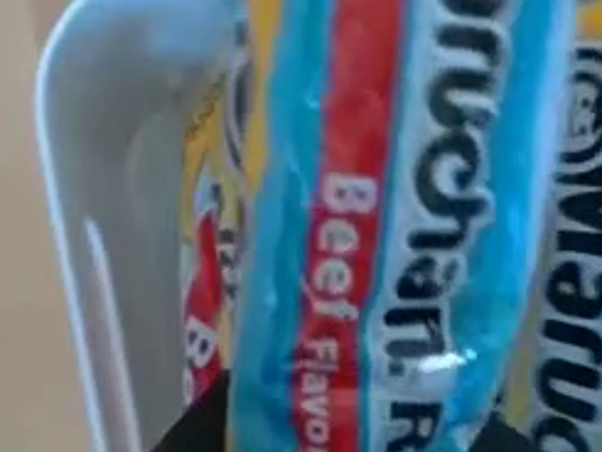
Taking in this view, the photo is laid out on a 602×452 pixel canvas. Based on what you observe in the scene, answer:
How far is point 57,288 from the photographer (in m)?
0.20

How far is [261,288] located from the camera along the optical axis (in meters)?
0.07

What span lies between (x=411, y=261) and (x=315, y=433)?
0.056ft

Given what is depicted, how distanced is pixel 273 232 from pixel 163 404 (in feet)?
0.31

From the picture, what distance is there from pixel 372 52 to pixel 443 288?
0.02m

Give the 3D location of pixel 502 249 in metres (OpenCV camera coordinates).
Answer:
(0.017, 0.002, 0.071)

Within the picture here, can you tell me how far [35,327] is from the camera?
0.19 metres

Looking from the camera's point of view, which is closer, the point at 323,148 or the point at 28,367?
the point at 323,148

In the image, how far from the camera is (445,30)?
0.07 metres

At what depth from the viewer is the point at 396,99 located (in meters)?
0.07

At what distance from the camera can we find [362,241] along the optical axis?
69 millimetres

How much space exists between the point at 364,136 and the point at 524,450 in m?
0.04

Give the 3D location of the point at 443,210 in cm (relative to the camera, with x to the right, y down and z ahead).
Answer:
(1.2, -0.1, 7.0)

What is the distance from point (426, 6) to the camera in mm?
69

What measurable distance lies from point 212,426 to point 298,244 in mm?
26

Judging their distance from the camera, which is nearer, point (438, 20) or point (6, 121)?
point (438, 20)

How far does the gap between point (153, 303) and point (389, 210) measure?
0.316 feet

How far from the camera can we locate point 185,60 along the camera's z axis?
15.3 cm

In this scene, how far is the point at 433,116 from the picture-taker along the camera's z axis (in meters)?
0.07

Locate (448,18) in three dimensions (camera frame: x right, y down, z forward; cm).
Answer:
(1.2, -1.7, 6.9)
